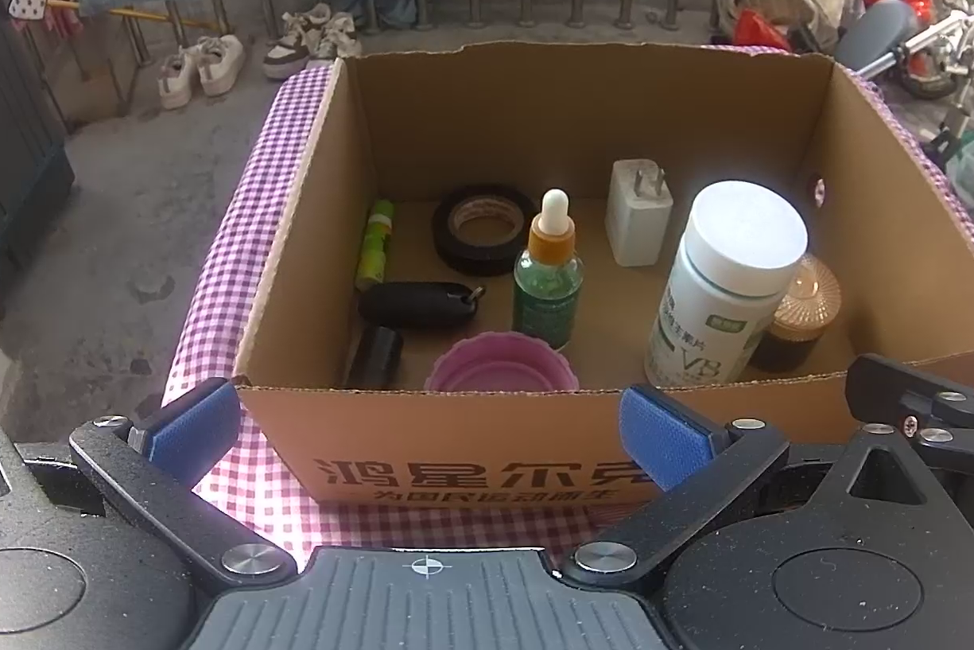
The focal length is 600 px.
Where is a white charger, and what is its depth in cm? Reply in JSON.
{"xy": [638, 213], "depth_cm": 30.9}
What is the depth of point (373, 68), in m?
0.324
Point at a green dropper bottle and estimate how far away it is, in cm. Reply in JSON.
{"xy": [546, 279], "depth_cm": 26.5}
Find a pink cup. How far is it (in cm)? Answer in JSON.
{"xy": [498, 371], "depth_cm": 28.5}
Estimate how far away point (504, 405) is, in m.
0.171
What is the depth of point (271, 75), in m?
1.438
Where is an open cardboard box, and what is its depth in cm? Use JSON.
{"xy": [467, 462], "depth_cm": 20.4}
